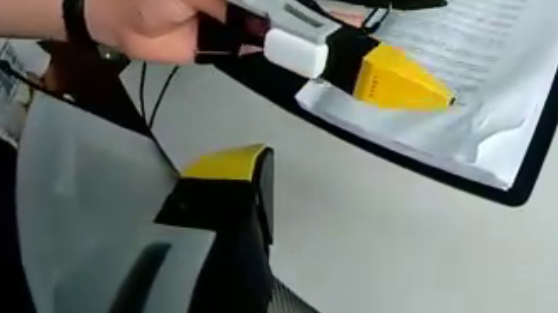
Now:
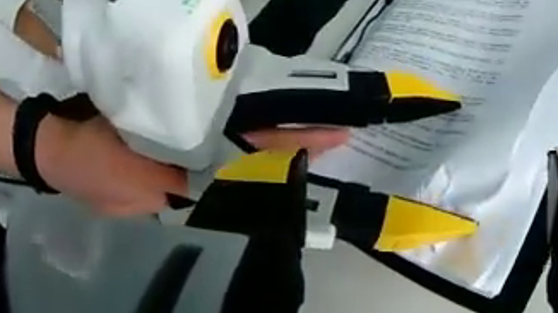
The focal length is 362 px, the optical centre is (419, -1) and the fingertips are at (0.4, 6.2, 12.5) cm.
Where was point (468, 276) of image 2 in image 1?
[477, 171]
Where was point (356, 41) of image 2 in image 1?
[380, 15]
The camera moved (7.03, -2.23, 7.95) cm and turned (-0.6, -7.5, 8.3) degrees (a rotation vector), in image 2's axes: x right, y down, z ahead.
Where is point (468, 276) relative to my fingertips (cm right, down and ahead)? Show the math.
Same point in image 1: (477, 171)
Lens distortion: too large to triangulate
Depth ≈ 13.2 cm
Right of the camera ≈ 2.3 cm
Down from the camera ≈ 13.0 cm
From the fingertips = (right, down, depth) − fingertips = (2.3, 13.0, 13.2) − (0.4, 6.2, 12.5) = (1.9, 6.8, 0.7) cm
If I closed now, would that point be between the fingertips? no
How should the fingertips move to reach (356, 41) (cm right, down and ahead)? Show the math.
Same point in image 1: (380, 15)
Lens distortion: small
With the camera's turn undone = (380, 15) rotated by (0.6, 7.5, -8.3) degrees = (430, 13)
Parallax in x = 430 − 356 = 74 px
Pixels from centre = 430 − 419 = 11 px
Depth = (focal length × move right − pixels from centre × move ahead) / parallax = (362 × 7.03 − 11 × 7.95) / 74 = (2544.86 − 87.45) / 74 = 2457.41 / 74 = 33.2 cm
Right of the camera ≈ -5.9 cm
Down from the camera ≈ 3.9 cm
From the fingertips = (right, down, depth) − fingertips = (-5.9, 3.9, 33.2) − (0.4, 6.2, 12.5) = (-6.3, -2.3, 20.7) cm
If I closed now, would that point be between the fingertips? no
